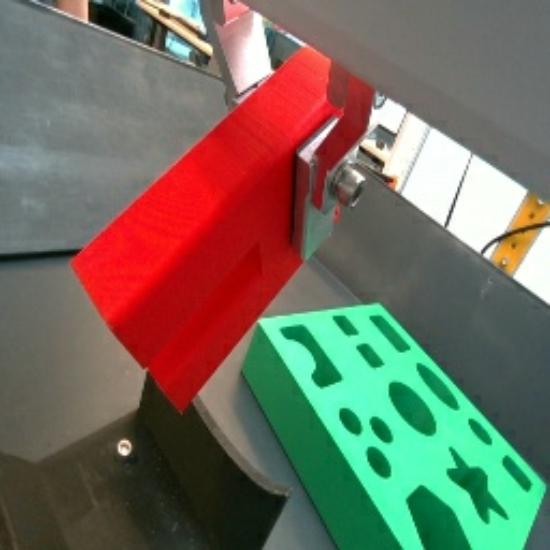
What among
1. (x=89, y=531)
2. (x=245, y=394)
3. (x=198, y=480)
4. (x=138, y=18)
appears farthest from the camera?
(x=138, y=18)

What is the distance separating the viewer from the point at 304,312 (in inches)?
18.69

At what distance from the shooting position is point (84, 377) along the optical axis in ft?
0.858

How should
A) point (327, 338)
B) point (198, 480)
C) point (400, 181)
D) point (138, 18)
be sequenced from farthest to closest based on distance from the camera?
1. point (138, 18)
2. point (400, 181)
3. point (327, 338)
4. point (198, 480)

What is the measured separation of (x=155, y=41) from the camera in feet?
9.867

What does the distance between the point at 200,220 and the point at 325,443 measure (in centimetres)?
20.9

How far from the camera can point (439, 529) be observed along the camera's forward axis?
0.864ft

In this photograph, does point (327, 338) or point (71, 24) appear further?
point (71, 24)

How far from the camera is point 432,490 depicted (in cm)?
26.3

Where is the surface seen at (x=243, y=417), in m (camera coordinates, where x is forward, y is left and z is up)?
(0.302, 0.022, -0.097)

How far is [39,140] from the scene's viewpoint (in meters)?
0.335

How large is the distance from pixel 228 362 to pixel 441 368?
13.85 inches

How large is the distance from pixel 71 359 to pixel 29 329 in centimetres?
4.0

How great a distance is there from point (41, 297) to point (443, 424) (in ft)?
1.289

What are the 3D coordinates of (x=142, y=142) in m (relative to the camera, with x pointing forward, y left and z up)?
(0.428, 0.161, 0.127)

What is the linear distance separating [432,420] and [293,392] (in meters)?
0.157

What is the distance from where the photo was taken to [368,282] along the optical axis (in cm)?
57.3

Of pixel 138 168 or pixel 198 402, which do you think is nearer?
pixel 198 402

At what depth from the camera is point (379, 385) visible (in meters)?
0.332

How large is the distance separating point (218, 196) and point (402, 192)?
56.7 centimetres

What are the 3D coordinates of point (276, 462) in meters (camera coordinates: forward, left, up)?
(0.284, -0.006, -0.120)

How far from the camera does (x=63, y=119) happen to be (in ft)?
1.167
